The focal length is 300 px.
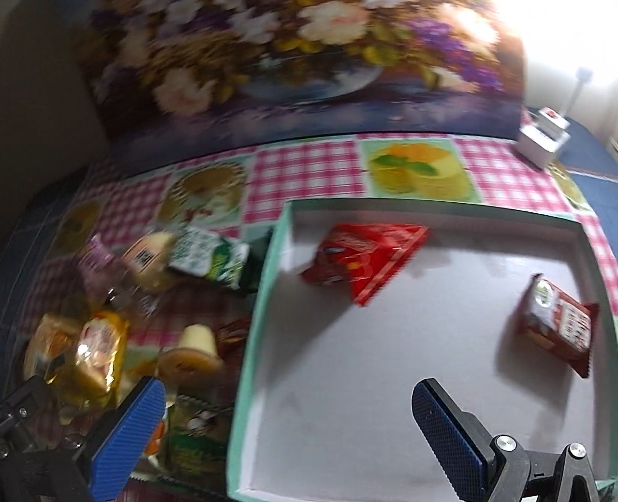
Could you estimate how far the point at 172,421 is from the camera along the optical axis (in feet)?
0.564

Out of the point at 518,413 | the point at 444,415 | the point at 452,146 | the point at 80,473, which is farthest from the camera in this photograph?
the point at 452,146

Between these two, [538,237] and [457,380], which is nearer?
[457,380]

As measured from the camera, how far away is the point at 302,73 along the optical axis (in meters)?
0.307

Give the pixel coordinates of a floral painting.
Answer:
(291, 33)

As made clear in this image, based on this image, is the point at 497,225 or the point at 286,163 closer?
the point at 497,225

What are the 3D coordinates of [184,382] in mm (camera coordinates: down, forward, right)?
(98, 194, -94)

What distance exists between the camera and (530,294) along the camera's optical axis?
0.177 metres

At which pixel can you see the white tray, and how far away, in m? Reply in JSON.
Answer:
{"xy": [252, 362], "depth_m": 0.185}

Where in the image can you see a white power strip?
(542,140)

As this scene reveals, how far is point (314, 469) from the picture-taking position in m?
0.156

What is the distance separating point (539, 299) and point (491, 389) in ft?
0.248

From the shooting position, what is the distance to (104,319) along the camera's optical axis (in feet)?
0.664

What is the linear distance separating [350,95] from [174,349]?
325 mm

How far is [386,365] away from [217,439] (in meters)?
0.126

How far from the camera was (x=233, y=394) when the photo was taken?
196 mm

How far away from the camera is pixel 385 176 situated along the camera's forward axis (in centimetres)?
30.0

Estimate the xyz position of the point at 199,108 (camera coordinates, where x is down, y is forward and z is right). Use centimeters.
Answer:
(-19.2, 33.8, -13.7)

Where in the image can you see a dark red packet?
[557,323]

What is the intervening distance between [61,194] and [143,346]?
0.489 meters

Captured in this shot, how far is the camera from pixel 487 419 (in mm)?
153
